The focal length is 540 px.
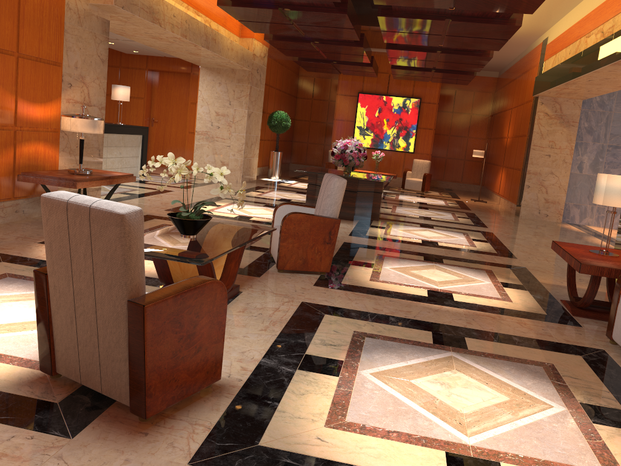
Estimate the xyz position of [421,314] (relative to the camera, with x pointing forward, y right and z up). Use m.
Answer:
(4.35, 0.90, -0.83)

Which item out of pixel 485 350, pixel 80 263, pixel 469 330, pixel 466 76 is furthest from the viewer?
pixel 466 76

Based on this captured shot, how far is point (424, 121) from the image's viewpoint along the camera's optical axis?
55.6 ft

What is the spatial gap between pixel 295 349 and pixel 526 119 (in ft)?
36.5

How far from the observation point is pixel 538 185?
12094mm

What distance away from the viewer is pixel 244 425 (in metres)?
2.44

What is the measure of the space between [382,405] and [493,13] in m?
6.78

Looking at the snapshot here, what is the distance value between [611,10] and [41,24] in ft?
25.3

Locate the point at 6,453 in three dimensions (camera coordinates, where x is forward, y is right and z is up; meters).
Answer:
(2.07, -1.17, -0.93)

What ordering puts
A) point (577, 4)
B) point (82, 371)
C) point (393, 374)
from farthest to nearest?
point (577, 4), point (393, 374), point (82, 371)

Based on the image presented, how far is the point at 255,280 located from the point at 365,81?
13380 mm

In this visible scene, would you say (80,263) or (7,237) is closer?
(80,263)

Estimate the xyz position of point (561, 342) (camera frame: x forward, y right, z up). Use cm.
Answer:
(404, 189, -98)

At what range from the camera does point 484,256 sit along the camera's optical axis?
7.09m

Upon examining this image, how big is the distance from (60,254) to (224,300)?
783 millimetres

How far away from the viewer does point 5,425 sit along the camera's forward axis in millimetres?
2250

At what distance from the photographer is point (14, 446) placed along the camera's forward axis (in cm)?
212

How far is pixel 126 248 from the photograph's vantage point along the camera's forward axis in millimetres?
2207

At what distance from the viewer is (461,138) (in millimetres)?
18899

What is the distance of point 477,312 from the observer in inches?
180

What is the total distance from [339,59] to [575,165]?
606 cm

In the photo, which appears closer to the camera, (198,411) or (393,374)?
(198,411)

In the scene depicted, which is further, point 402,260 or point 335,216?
point 402,260
